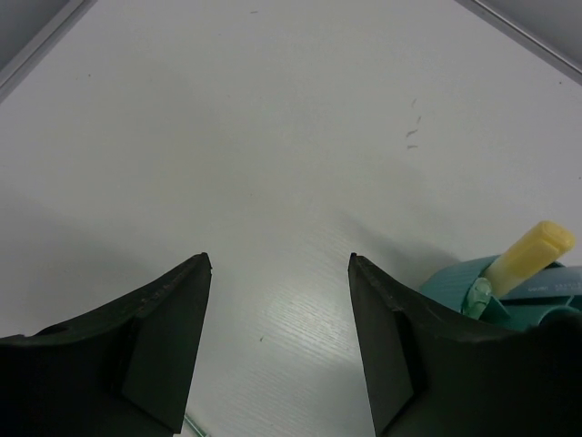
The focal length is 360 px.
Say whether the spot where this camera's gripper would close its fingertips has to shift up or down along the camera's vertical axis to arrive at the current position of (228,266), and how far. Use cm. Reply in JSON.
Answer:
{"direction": "down", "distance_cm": 2.4}

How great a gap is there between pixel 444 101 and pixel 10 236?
18.16 inches

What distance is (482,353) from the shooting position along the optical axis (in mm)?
47

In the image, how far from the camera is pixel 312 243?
0.348 meters

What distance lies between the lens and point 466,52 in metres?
0.452

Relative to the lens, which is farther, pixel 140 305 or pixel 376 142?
pixel 376 142

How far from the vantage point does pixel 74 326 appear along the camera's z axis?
7.7 centimetres

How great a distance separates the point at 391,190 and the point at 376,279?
0.285m

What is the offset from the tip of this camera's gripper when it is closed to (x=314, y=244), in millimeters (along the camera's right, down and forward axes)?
(26, 6, 199)

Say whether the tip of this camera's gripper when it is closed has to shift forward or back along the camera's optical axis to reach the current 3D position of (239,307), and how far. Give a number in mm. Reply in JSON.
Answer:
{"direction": "forward", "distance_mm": 169}

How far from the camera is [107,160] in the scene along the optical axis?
32.0 cm

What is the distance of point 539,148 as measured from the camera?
444 mm

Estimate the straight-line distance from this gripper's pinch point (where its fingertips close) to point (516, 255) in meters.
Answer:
0.192

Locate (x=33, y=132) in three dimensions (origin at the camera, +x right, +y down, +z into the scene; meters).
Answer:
(-0.230, -0.076, 0.310)

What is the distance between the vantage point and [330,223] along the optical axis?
356 millimetres

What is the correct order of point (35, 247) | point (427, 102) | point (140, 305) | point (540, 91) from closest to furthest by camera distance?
1. point (140, 305)
2. point (35, 247)
3. point (427, 102)
4. point (540, 91)

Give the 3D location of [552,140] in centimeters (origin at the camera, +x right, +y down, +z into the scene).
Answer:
(33.1, -10.0, 45.2)

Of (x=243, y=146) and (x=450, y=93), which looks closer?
(x=243, y=146)

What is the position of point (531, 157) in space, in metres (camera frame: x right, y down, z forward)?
(0.294, -0.077, 0.438)

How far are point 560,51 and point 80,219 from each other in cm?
65.3

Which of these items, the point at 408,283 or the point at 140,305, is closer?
the point at 140,305

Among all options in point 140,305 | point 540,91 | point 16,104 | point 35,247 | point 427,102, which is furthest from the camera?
point 540,91

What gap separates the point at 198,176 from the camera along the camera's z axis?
1.103 ft

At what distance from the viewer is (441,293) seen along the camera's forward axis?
309 mm

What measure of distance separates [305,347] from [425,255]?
15.8cm

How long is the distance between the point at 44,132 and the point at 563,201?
1.866 feet

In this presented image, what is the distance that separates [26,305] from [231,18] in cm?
33.6
